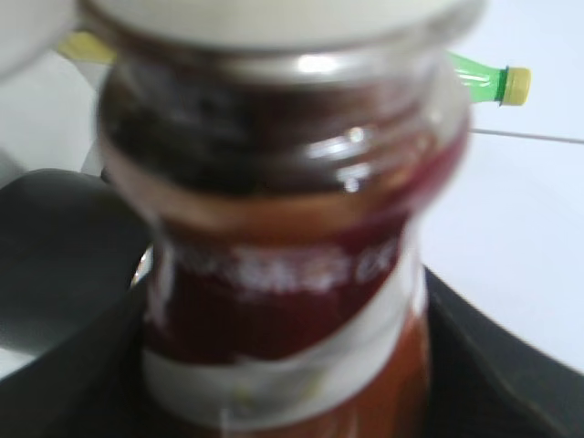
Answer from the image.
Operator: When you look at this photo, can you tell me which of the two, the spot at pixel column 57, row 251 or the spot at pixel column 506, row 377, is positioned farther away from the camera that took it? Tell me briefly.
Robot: The spot at pixel column 57, row 251, by depth.
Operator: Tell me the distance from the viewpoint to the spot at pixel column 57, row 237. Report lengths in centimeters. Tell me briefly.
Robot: I'd estimate 16.7 cm.
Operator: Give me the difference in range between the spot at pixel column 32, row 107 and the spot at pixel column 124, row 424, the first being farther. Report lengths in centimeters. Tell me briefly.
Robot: Something like 12.6 cm.
